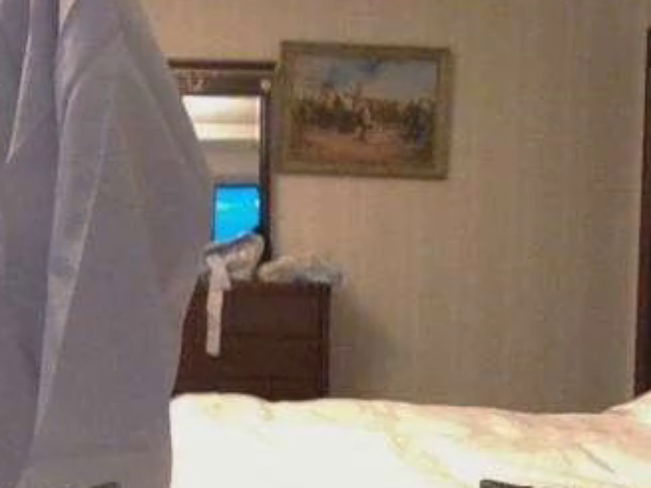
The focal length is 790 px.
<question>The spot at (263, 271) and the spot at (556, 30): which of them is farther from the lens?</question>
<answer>the spot at (556, 30)</answer>
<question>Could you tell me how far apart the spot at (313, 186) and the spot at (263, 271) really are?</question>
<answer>about 0.64 meters</answer>
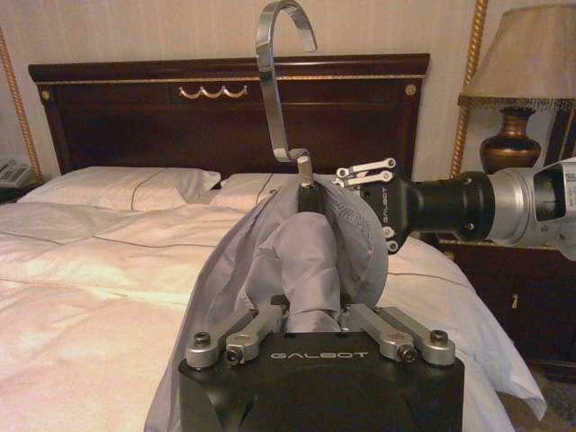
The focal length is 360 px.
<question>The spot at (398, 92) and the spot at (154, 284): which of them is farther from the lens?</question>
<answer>the spot at (398, 92)</answer>
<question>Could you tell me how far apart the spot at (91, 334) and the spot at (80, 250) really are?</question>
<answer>about 0.34 meters</answer>
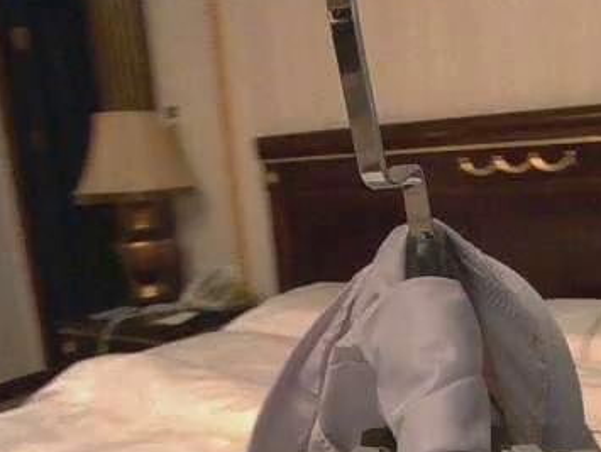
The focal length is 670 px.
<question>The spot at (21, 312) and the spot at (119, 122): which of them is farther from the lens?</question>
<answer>the spot at (21, 312)</answer>
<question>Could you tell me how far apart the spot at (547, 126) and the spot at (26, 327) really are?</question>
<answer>about 3.03 meters</answer>
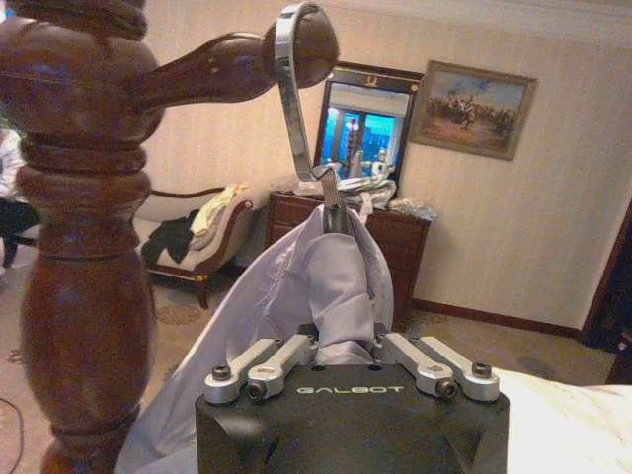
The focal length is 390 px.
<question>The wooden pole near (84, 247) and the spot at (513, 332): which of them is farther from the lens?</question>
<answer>the spot at (513, 332)</answer>
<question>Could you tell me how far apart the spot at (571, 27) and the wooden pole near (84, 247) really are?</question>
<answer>about 3.67 meters</answer>
